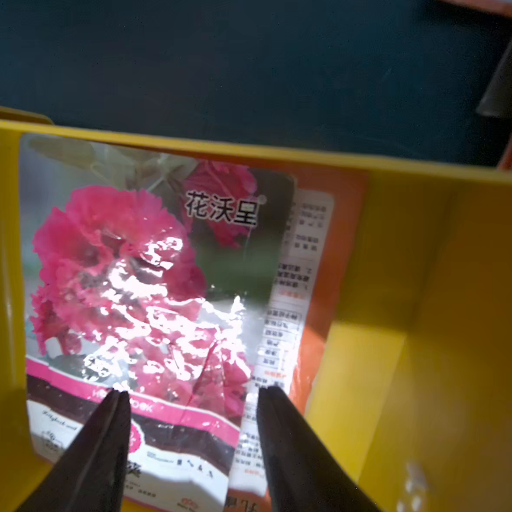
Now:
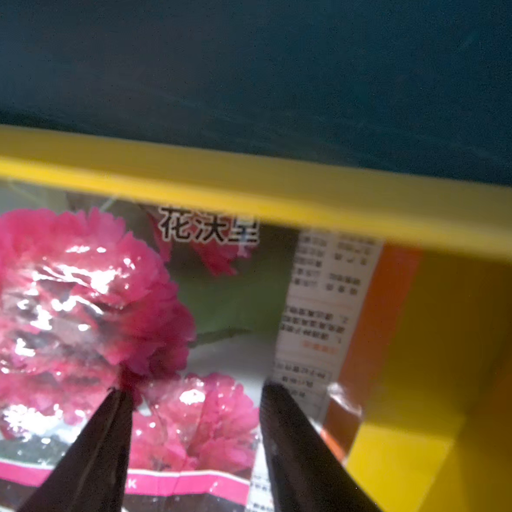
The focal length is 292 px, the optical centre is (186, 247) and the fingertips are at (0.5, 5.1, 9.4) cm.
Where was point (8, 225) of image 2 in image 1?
[86, 195]
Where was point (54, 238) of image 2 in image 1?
[115, 207]
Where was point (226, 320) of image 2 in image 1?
[229, 283]
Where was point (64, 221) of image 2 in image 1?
[122, 196]
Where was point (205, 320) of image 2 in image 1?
[214, 281]
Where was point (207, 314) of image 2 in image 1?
[215, 276]
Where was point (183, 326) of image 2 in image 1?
[197, 284]
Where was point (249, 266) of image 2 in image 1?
[248, 242]
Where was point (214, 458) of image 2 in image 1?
[213, 400]
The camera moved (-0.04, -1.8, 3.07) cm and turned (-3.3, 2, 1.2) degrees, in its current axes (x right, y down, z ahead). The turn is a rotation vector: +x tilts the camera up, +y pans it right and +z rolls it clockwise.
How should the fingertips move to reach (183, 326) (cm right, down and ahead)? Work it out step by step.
Match in image 1: (197, 284)
Lens distortion: small
Corrected for the turn = (197, 284) rotated by (3.3, -2, -1.2) degrees = (187, 267)
Disparity in y = 267 - 326 = -59 px
Pixels from centre = 267 - 247 = 20 px
Depth = (focal length * move down - pixels from centre * move ahead) / disparity = (292 * (-1.8) - 20 * 3.07) / (-59) = (-525.6 - 61.4) / (-59) = -587 / (-59) = 9.9 cm
Right of the camera: about -0.1 cm
Down from the camera: about 2.5 cm
Offset = (right, down, depth) - fingertips = (-0.1, 2.5, 9.9) - (0.5, 5.1, 9.4) = (-0.6, -2.6, 0.5) cm
Is that point where the fingertips would close? no
